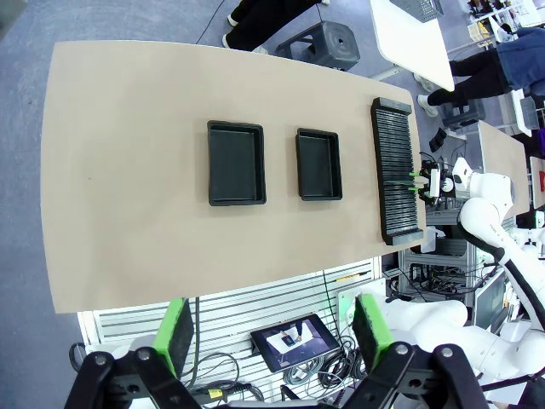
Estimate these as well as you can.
Can you tell how far the spot at pixel (287, 164) is from the camera? In inches, please. Answer: 30.9 inches
Work out how far the spot at pixel (26, 137) is from the camera's viewpoint. In inches, please. Answer: 43.4 inches
Which has the larger depth value, the spot at pixel (481, 302) or the spot at pixel (157, 169)? Answer: the spot at pixel (481, 302)
